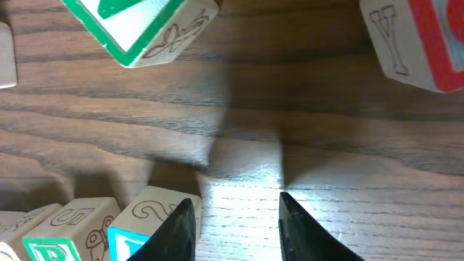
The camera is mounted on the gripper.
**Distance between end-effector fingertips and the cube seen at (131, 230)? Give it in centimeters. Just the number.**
3.9

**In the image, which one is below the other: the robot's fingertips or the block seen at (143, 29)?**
the robot's fingertips

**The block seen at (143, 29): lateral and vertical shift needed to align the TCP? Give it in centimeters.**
2.3 to the left and 6.9 up

